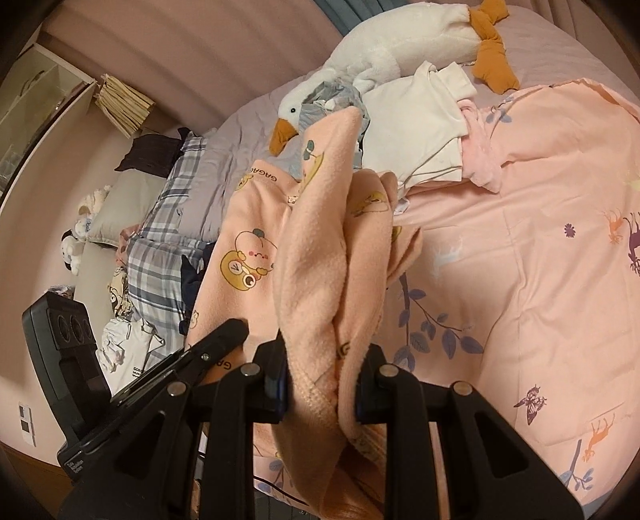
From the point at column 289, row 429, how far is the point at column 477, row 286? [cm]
Roughly 39.5 cm.
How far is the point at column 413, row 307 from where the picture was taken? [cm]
Roughly 41.2 cm.
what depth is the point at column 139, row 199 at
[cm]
Roughly 100.1 cm.
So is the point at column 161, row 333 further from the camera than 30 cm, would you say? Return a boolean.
True
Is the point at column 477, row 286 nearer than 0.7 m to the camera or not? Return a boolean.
True
